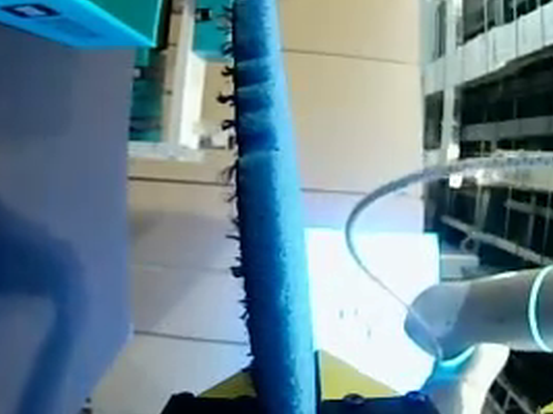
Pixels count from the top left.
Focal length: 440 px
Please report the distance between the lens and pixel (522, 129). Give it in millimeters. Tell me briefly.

The distance from the camera to pixel (522, 129) is 4979 millimeters.

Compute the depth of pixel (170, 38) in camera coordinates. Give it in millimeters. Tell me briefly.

The camera is separated from pixel (170, 38) by 1819 millimeters.

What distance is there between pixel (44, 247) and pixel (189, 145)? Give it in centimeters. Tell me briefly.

Taking depth into account, pixel (44, 247) and pixel (189, 145) are 132.6 centimeters apart.

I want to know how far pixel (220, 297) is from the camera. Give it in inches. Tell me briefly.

Seen from the camera, pixel (220, 297) lies at a depth of 87.4 inches.

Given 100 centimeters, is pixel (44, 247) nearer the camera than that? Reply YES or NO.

YES

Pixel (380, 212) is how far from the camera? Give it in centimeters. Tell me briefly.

Pixel (380, 212) has a depth from the camera of 226.7 centimeters.

